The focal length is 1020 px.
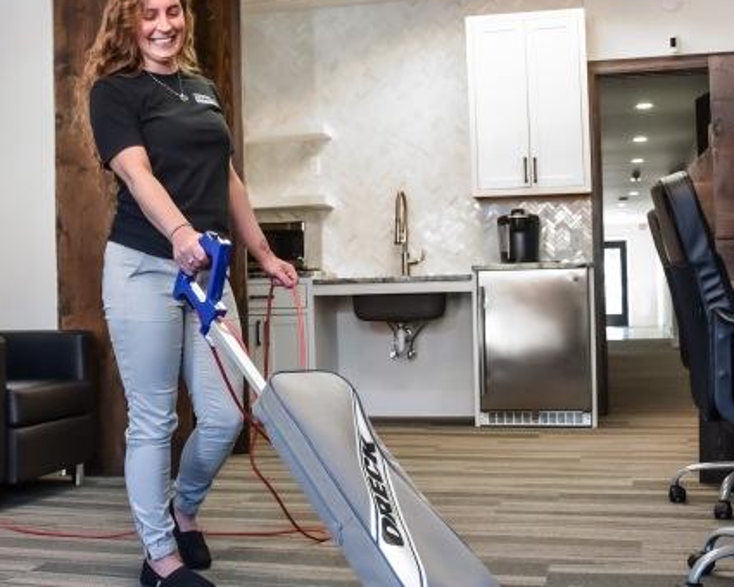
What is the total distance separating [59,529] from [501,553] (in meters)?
1.32

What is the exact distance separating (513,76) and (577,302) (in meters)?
1.33

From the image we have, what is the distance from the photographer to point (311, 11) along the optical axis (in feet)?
20.9

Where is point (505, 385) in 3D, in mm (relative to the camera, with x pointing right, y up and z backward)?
(739, -496, -5517)

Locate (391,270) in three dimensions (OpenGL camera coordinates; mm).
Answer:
(143, 138, -6154)

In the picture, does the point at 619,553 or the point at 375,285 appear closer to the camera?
the point at 619,553

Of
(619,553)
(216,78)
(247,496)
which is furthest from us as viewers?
(216,78)

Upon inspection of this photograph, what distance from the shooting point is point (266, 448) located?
16.2 feet

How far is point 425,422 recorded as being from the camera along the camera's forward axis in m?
5.99

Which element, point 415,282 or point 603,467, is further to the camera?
point 415,282

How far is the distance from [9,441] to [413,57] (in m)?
3.76

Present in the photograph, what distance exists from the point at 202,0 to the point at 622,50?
8.35ft

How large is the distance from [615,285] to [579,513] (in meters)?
25.4

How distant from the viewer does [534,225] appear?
572 cm

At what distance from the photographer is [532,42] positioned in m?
5.74

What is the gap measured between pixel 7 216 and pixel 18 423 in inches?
51.9

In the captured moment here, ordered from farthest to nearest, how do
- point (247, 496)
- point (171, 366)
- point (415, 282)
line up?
point (415, 282) > point (247, 496) > point (171, 366)

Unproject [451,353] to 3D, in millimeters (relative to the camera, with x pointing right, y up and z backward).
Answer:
(495, -350, -6027)

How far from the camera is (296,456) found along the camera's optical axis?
58.4 inches

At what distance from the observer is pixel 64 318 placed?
4.09m

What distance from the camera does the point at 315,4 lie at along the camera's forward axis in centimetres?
625

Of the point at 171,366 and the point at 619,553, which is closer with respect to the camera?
the point at 171,366

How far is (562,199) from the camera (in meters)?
5.96
